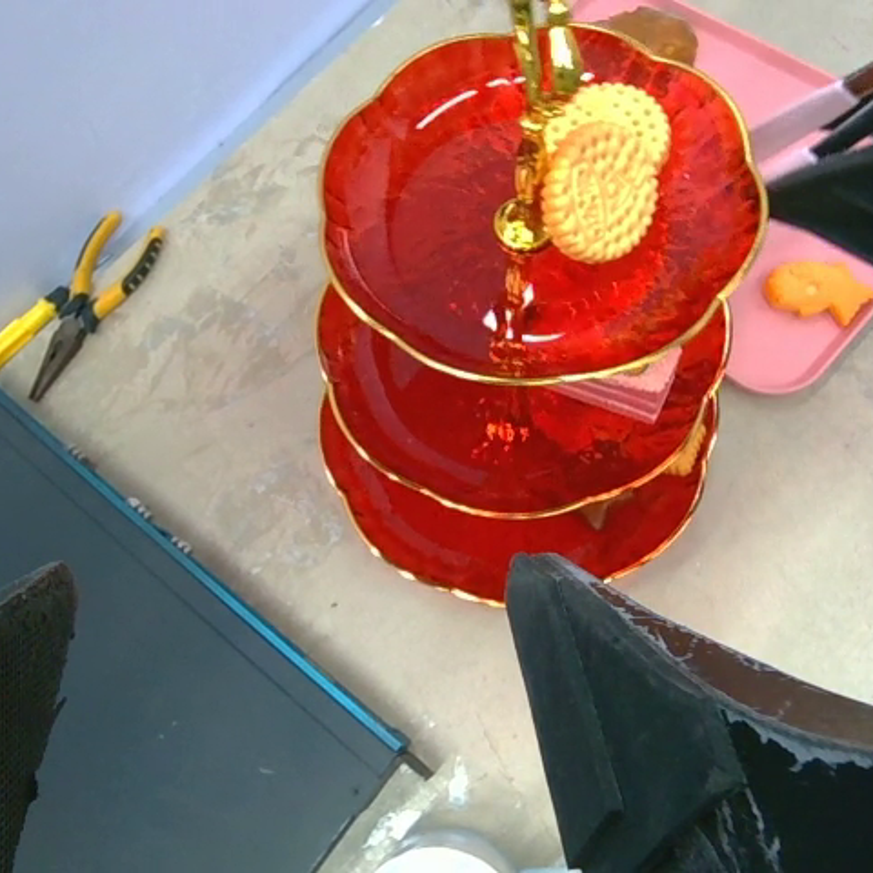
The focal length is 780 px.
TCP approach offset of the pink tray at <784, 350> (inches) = 11.4
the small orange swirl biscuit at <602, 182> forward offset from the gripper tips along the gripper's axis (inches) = 6.5
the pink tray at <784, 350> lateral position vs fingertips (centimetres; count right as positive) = 28.3
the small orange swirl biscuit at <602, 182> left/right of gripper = right
